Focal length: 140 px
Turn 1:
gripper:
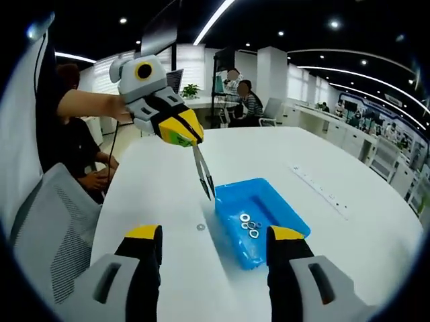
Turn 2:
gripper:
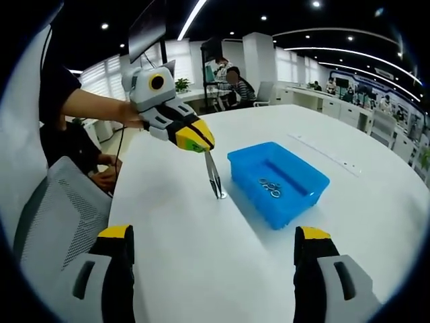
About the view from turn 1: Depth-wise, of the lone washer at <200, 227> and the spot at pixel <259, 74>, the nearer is the lone washer at <200, 227>.
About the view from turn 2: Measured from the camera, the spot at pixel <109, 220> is 205 mm away.
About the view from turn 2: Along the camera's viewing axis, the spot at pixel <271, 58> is 3077 mm out.
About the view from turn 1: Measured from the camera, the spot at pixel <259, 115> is 1984 mm away.
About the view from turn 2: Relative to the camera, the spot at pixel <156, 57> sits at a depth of 2912 mm.
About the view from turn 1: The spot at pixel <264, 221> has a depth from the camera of 253 mm.
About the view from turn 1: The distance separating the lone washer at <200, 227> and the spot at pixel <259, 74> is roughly 4432 mm.
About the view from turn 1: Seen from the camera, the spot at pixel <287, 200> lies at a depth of 302 mm.
